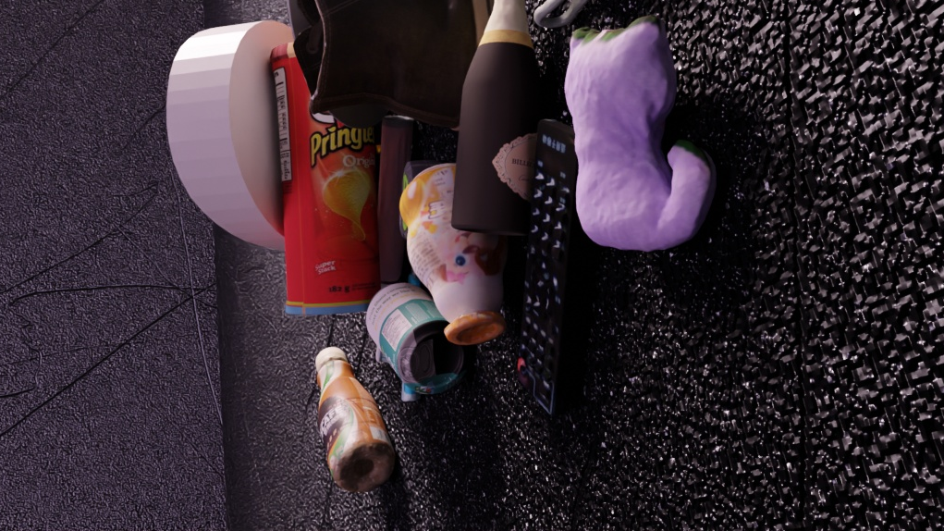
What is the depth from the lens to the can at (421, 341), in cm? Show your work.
Edge pixels: (382, 287), (444, 391)
Real size parallel to the image plane: about 8.9 cm
Apparent size = sqrt((444 - 382)^2 + (391 - 287)^2) = 121 px
Focal length: about 850 px
Depth = focal length * real size / apparent size = 850 * 8.9 / 121 = 62.5 cm
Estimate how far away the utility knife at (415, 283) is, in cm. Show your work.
Edge pixels: (413, 272), (409, 401)
Real size parallel to the image plane: about 10.6 cm
Apparent size = sqrt((413 - 409)^2 + (401 - 272)^2) = 129 px
Depth = focal length * real size / apparent size = 850 * 10.6 / 129 = 69.8 cm
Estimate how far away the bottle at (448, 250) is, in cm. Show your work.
Edge pixels: (418, 174), (499, 335)
Real size parallel to the image plane: about 11.1 cm
Apparent size = sqrt((499 - 418)^2 + (335 - 174)^2) = 180 px
Depth = focal length * real size / apparent size = 850 * 11.1 / 180 = 52.4 cm
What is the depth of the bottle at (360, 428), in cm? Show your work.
Edge pixels: (324, 348), (371, 490)
Real size parallel to the image plane: about 14.4 cm
Apparent size = sqrt((371 - 324)^2 + (490 - 348)^2) = 150 px
Depth = focal length * real size / apparent size = 850 * 14.4 / 150 = 81.6 cm
